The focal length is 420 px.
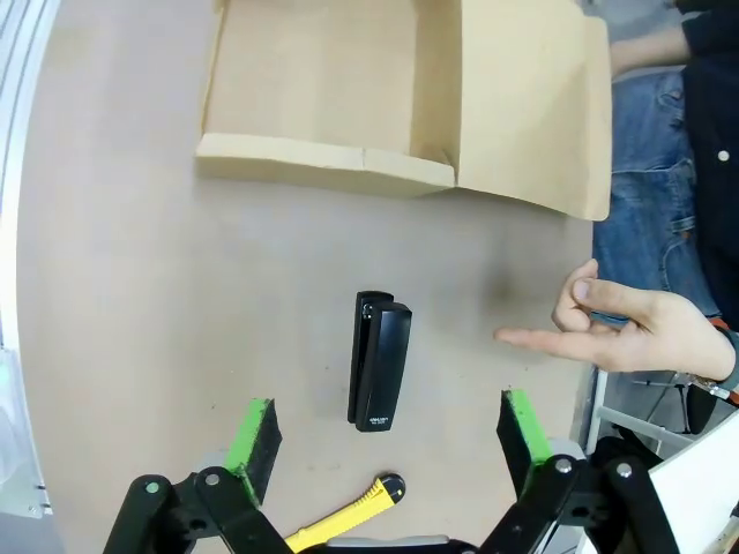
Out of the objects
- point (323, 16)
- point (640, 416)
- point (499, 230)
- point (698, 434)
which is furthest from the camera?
point (640, 416)

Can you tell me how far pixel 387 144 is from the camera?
362mm

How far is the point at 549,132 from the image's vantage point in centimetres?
33.3

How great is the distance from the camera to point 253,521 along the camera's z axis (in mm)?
77

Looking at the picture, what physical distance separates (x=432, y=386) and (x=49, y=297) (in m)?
0.359

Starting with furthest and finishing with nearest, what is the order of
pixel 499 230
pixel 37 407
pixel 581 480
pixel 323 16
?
pixel 499 230 → pixel 323 16 → pixel 37 407 → pixel 581 480

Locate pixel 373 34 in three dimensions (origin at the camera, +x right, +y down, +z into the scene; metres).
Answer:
(0.004, -0.240, 0.349)

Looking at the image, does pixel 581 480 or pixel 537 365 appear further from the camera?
pixel 537 365

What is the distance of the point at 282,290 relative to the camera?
0.341 meters

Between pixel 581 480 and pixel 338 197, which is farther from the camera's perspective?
pixel 338 197

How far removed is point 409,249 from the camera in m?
0.377

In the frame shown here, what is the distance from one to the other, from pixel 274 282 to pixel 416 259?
0.130 meters

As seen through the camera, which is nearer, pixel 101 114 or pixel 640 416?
pixel 101 114

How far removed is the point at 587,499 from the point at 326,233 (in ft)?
0.978

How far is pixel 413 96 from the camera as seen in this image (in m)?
0.366

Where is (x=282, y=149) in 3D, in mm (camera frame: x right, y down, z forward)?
(-55, -86, 249)

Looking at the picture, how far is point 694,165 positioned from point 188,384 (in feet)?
1.903

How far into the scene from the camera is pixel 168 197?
11.96 inches

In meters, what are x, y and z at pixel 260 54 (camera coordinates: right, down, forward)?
(-0.095, -0.201, 0.317)

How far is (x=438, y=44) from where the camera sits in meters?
0.322

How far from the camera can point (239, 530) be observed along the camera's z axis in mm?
74

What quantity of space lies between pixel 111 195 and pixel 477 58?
31.6cm

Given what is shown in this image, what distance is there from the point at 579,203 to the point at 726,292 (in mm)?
235
